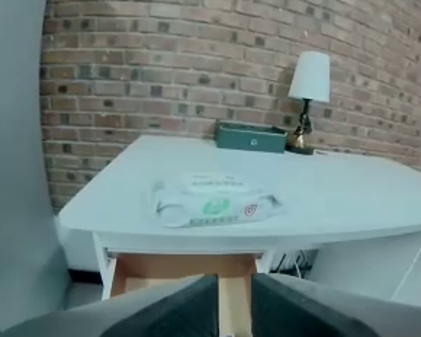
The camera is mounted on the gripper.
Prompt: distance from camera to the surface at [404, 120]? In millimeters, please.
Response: 988 mm

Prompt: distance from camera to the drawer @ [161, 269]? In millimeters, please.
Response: 471 mm

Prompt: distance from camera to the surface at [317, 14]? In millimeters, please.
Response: 774 mm

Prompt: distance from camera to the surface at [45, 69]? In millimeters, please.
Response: 736 mm

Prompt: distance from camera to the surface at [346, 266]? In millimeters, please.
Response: 813 mm

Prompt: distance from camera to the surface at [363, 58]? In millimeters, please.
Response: 854 mm

